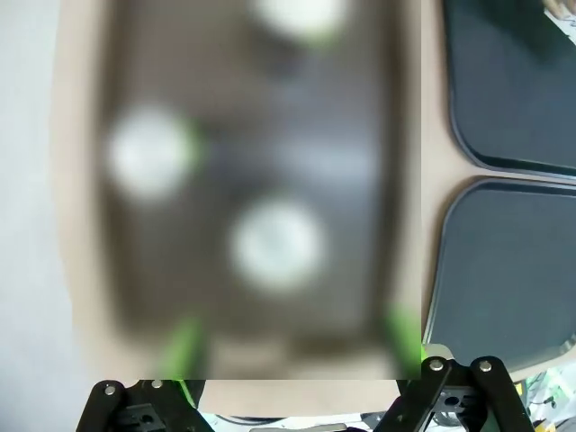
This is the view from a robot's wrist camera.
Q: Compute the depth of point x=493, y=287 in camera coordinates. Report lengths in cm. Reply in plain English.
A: Point x=493, y=287 is at a depth of 33.6cm.
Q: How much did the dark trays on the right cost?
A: Can't tell from the photo.
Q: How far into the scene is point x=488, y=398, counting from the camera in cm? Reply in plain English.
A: Point x=488, y=398 sits 7.4cm from the camera.
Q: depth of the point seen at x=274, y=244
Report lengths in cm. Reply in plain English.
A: The camera sees the point seen at x=274, y=244 at a depth of 30.7cm.
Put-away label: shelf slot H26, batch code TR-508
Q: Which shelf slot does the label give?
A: The label gives shelf slot H26.
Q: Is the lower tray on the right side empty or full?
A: The lower right tray looks empty.
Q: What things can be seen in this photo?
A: There are dark trays on a beige surface, three blurry white round objects, and black gripper parts with green tips.
